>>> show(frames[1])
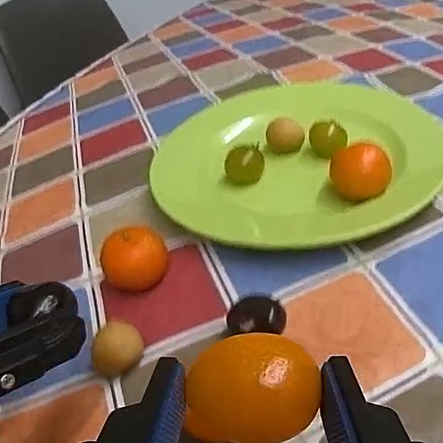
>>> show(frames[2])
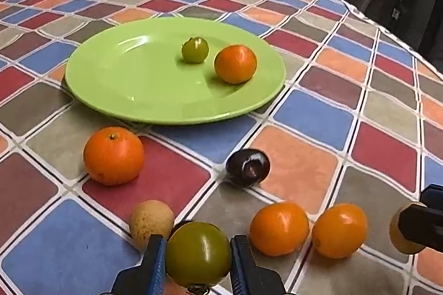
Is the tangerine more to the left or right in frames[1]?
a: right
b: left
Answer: a
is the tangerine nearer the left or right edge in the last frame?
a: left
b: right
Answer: a
